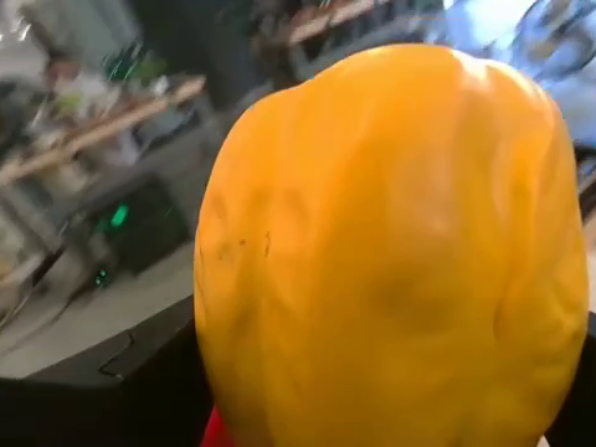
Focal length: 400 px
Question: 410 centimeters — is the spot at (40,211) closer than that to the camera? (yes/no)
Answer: yes

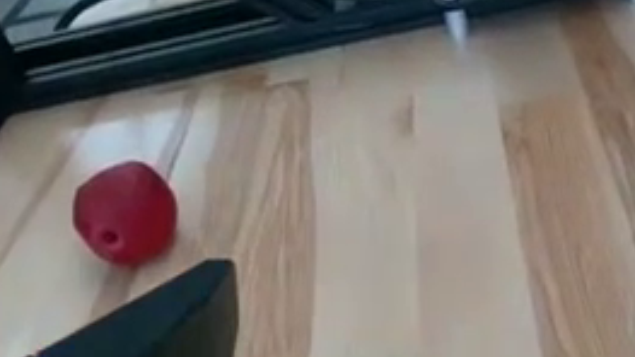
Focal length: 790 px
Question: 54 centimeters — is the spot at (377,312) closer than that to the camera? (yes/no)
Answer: yes

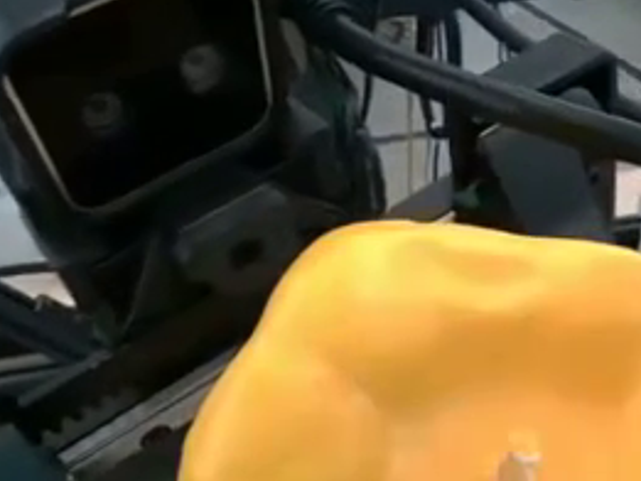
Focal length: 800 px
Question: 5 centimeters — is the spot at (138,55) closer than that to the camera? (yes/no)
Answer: no

